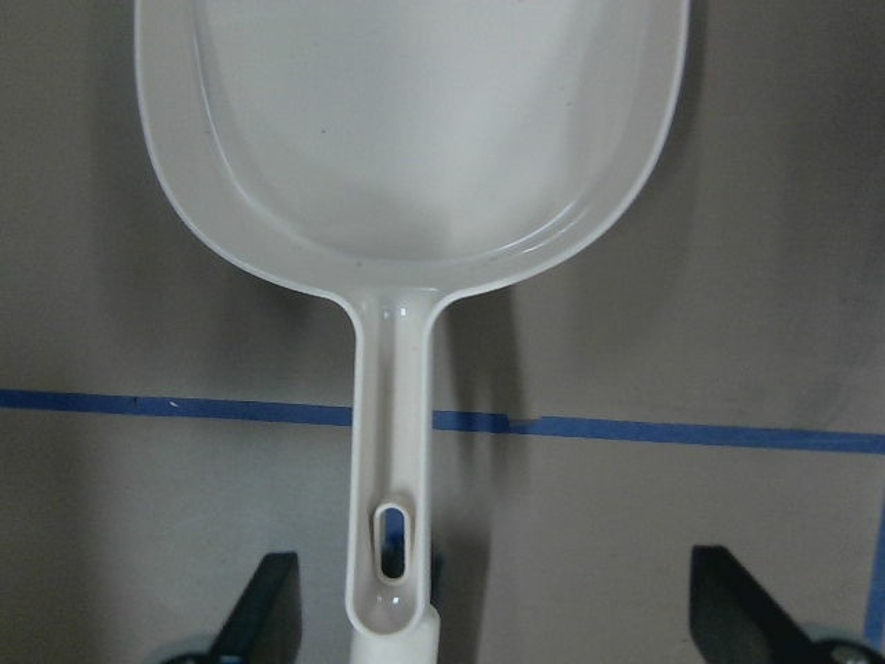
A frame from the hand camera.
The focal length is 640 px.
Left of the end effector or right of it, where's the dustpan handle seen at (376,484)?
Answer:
Left.
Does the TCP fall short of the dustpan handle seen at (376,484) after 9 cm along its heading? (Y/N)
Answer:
N.
